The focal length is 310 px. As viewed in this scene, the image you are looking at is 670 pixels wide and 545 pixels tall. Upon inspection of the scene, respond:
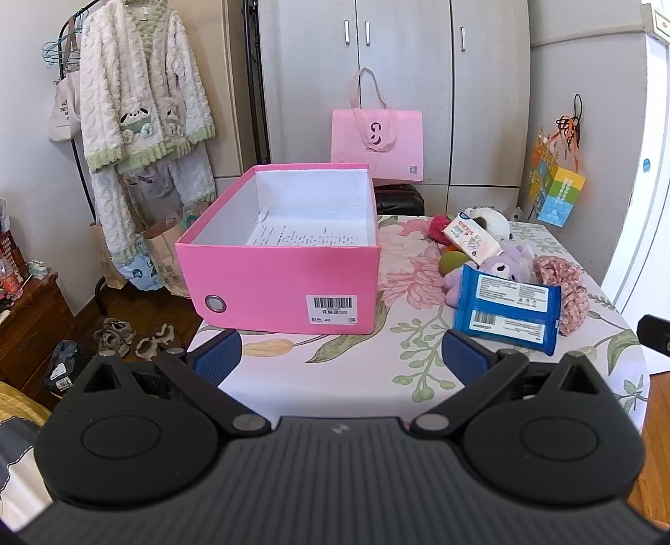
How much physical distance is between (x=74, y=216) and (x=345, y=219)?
1.37 metres

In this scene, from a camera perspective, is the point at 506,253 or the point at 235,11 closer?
the point at 506,253

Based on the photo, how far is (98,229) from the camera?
109.9 centimetres

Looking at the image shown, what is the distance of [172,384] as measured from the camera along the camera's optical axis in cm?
7.1

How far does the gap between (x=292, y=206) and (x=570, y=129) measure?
0.85 m

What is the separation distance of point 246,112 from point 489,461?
140.4 cm

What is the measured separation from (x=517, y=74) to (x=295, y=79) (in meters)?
0.85

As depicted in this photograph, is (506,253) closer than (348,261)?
No

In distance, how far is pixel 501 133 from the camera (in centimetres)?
103.9

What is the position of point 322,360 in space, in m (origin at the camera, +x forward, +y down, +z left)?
(0.298, 0.100, 0.016)

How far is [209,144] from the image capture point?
3.905 ft

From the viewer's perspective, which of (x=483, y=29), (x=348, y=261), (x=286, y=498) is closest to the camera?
(x=286, y=498)

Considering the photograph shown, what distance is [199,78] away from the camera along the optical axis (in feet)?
3.14

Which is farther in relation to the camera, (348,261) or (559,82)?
(559,82)

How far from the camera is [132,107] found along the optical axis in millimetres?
727

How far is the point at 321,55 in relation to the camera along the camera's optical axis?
0.93 metres

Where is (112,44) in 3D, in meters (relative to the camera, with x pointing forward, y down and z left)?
(0.573, -0.641, 0.677)

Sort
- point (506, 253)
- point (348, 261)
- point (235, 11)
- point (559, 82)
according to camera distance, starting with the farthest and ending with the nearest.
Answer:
1. point (235, 11)
2. point (559, 82)
3. point (506, 253)
4. point (348, 261)

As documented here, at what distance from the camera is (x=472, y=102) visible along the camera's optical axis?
98.5cm

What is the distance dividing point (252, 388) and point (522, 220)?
1234 millimetres

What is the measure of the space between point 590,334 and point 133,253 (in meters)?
1.20

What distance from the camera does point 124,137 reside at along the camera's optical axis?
743mm

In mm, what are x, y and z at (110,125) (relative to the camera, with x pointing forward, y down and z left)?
(663, -383, 657)
